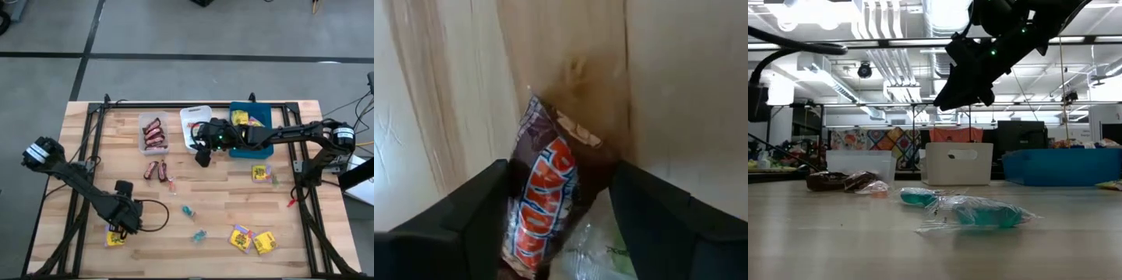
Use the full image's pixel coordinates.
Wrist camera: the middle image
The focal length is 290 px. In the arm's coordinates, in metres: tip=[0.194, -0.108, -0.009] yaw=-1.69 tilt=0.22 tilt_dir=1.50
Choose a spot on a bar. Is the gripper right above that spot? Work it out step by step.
Bar: pixel (545, 198)
Where the gripper would land: (561, 171)
Error right in the picture ≈ -0.004 m
Error up in the picture ≈ -0.001 m
Picture right, in the arm's axes = (cos(yaw), sin(yaw)) = (cos(-1.69), sin(-1.69)) = (-0.119, -0.993)
Picture up, in the arm's axes = (-sin(yaw), cos(yaw)) = (0.993, -0.119)
Move = error right × picture right + error up × picture up = -0.004 × (-0.119, -0.993) + (-0.001) × (0.993, -0.119) = (-0.001, 0.004) m
Target = tip + move = (0.194, -0.108) + (-0.001, 0.004) = (0.193, -0.104) m
Distance to move = √((-0.001)² + 0.004²) = 0.004 m
Lined up (within 0.02 m)? 0.004 < 0.02, so yes
